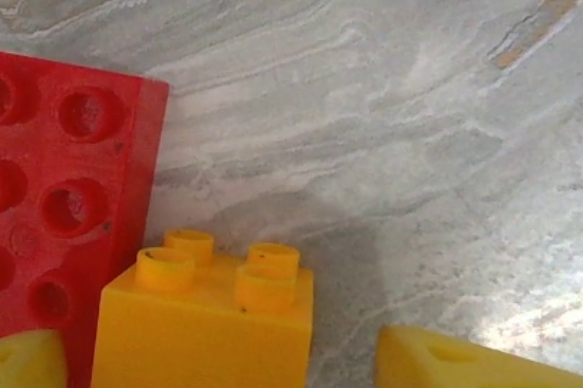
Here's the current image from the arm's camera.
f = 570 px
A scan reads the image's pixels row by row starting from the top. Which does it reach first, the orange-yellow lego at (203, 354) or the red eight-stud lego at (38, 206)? The red eight-stud lego
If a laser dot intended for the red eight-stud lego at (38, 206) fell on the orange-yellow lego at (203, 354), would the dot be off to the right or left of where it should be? Right
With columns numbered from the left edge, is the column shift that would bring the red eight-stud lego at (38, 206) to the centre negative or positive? Positive
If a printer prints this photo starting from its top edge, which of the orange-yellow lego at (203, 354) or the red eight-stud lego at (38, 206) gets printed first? The red eight-stud lego
